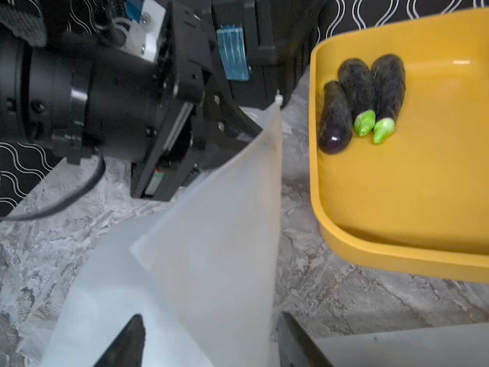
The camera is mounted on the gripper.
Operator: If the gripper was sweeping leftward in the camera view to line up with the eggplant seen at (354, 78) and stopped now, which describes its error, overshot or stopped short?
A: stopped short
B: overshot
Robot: B
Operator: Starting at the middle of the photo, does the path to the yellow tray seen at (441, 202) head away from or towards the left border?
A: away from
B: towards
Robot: A
